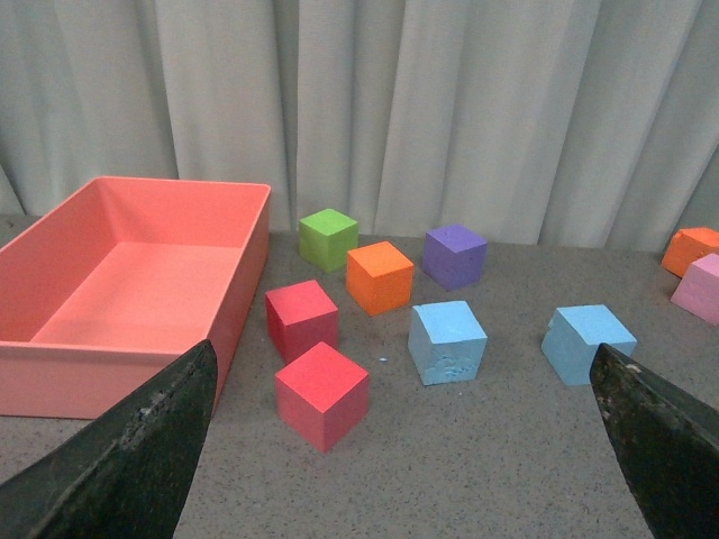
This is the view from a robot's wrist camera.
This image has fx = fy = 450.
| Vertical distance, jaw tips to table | 28 centimeters. |
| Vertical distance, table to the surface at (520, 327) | 0 centimeters. |
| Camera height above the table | 35 centimeters. |
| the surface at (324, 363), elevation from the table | 6 centimeters. |
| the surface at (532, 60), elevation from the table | 27 centimeters. |
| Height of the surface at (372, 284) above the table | 5 centimeters. |
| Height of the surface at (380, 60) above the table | 26 centimeters. |
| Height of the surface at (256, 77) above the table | 23 centimeters. |
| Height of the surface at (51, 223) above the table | 9 centimeters. |
